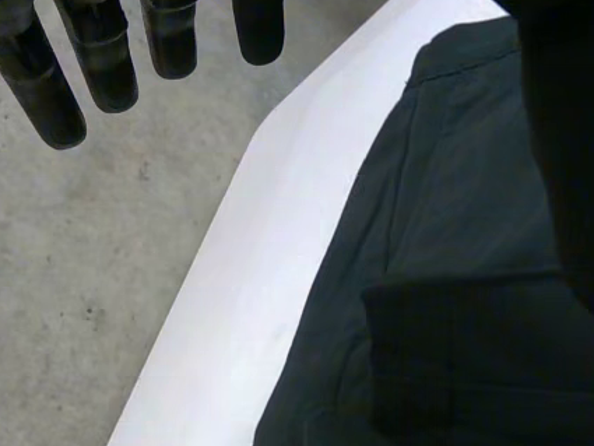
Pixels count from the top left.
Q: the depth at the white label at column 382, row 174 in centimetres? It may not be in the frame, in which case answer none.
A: none
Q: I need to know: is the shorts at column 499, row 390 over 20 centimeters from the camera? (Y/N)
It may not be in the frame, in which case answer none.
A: N
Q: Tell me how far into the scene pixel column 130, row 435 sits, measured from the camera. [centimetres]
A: about 46.5 centimeters
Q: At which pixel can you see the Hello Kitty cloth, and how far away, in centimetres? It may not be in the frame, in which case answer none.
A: none
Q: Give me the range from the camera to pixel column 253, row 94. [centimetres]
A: about 92.5 centimeters
